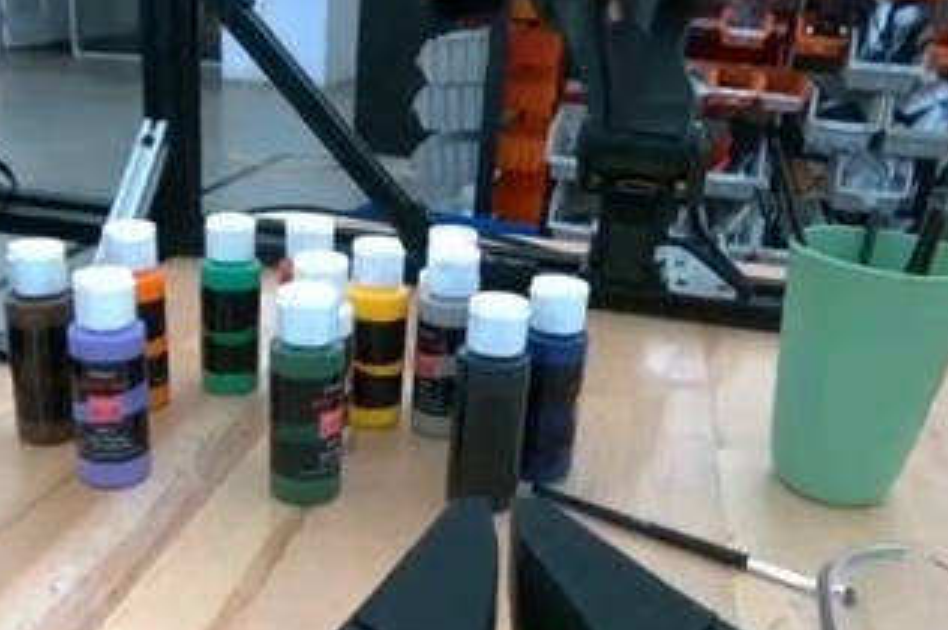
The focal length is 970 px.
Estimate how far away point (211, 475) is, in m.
0.469
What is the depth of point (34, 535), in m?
0.413
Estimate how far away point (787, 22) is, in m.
2.084
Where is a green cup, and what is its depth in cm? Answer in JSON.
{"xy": [871, 367], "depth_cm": 43.8}
